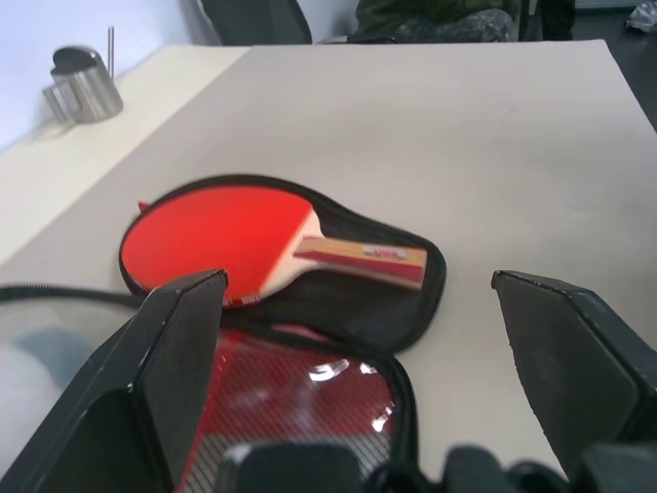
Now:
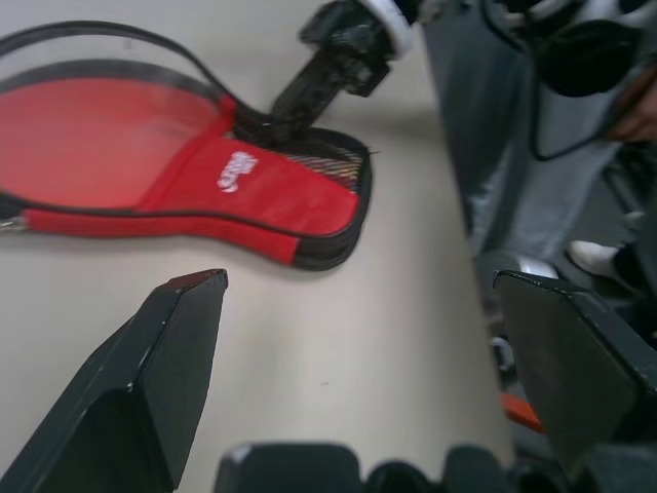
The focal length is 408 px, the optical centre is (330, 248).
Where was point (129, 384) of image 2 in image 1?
on the gripper
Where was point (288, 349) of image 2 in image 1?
out of view
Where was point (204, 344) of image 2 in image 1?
on the gripper
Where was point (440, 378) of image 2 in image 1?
out of view
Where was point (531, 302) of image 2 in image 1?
on the gripper
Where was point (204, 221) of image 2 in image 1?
hidden
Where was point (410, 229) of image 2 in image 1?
out of view
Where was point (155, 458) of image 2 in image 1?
on the gripper
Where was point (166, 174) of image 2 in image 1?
hidden
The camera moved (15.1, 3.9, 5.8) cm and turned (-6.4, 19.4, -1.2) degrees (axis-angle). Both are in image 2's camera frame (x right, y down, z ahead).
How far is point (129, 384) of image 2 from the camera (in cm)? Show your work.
In image 1: it moves with the camera, so can't triangulate
Estimated depth ~ 5.8 cm
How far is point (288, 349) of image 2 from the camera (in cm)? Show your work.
In image 1: out of view, so can't triangulate
Estimated depth ~ 20.3 cm
